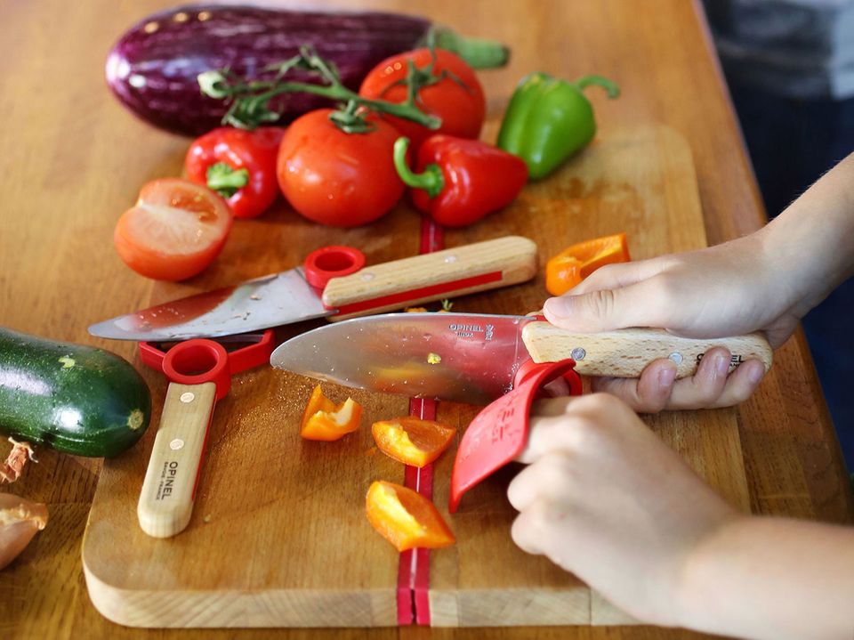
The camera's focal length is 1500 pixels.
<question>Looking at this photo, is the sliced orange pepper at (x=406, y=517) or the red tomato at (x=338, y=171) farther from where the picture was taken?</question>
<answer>the red tomato</answer>
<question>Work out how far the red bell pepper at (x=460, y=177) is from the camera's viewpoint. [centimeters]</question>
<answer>72.0 cm</answer>
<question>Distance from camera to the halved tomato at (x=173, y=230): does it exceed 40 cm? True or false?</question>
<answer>true</answer>
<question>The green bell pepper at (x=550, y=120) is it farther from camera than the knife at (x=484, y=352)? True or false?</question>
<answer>true</answer>
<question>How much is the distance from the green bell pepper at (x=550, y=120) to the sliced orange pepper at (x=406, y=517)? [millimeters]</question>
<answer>260 mm</answer>
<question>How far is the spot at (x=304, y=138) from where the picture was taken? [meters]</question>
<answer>0.719 m</answer>
